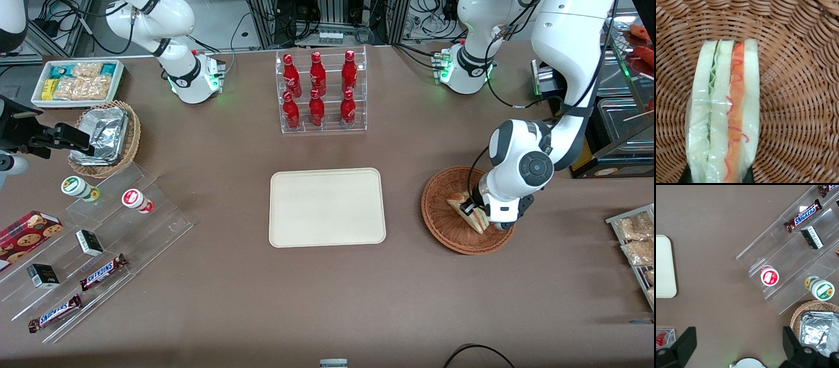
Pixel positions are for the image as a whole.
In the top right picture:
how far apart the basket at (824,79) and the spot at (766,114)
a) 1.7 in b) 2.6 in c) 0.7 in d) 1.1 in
b) 2.6 in
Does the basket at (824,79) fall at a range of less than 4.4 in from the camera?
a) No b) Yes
a) No
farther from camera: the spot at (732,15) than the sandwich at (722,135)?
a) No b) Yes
b) Yes
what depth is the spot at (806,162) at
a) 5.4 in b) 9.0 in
b) 9.0 in
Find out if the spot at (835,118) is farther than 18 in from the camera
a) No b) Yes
a) No
